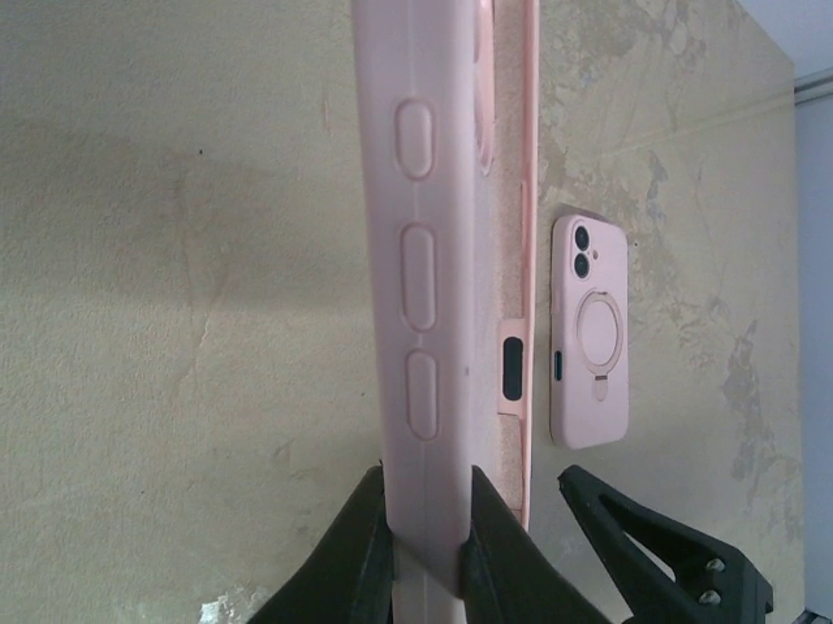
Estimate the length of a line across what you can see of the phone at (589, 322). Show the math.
Real span ≈ 15.0 cm
Edge pixels: (589, 216), (589, 446)
Span in pixels = 446 - 216 = 230 px
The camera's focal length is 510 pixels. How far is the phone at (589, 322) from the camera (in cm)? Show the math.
Depth = focal length * real span / span in pixels = 510 * 15.0 / 230 = 33.3 cm
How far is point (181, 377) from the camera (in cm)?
18.7
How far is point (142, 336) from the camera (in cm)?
17.9
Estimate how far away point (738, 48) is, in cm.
54.2
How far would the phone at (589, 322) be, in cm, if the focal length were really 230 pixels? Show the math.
Depth = focal length * real span / span in pixels = 230 * 15.0 / 230 = 15.0 cm
